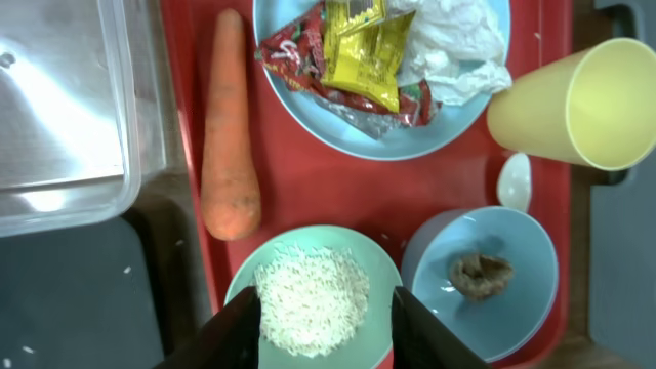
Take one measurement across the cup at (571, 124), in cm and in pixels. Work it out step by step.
True size ≈ 6.5 cm
Edges: (571, 55), (571, 163)
Apparent size = 163 − 55 = 108 px
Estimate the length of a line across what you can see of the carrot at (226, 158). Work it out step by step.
True size ≈ 13.9 cm
Edges: (216, 21), (233, 239)
Apparent size = √((233 − 216)² + (239 − 21)²) = 219 px
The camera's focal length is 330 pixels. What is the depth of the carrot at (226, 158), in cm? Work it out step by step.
Distance from the camera = focal length × true size / apparent size = 330 × 13.9 / 219 = 20.9 cm
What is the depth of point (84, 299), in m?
0.231
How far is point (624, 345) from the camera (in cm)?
29.8
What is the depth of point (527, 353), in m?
0.297
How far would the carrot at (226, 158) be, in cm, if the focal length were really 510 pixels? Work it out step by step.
Distance from the camera = focal length × true size / apparent size = 510 × 13.9 / 219 = 32.4 cm
